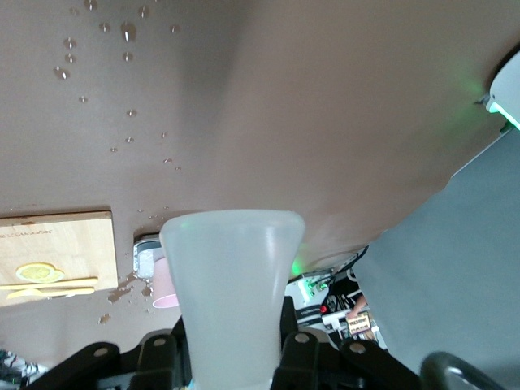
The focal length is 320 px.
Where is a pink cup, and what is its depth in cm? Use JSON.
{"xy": [165, 296], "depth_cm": 58.3}
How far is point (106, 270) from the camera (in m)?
0.66
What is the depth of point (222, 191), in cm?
56.3
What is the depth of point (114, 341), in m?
1.31
